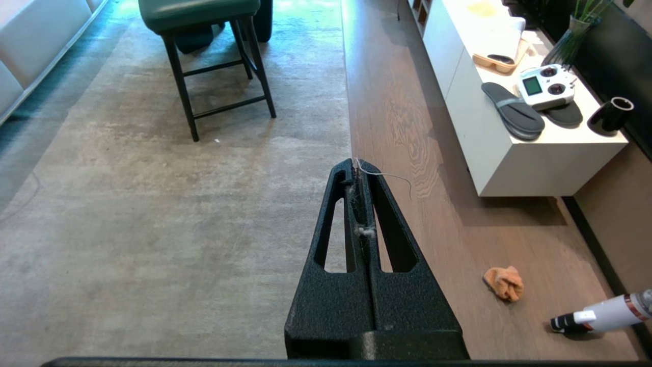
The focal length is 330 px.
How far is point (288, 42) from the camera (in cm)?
215.5
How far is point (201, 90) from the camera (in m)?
1.830
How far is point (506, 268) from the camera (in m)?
1.215
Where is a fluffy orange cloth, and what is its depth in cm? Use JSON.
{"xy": [501, 278], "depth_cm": 112.4}
